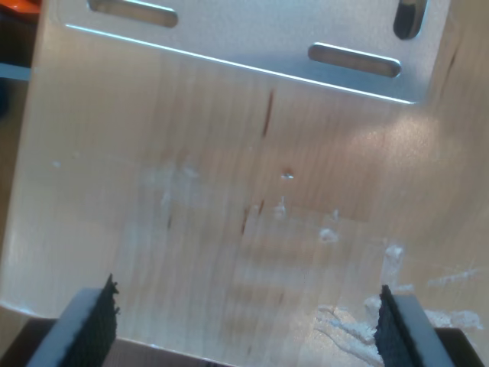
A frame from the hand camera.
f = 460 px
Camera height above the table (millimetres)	168
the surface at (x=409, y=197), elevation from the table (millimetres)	0
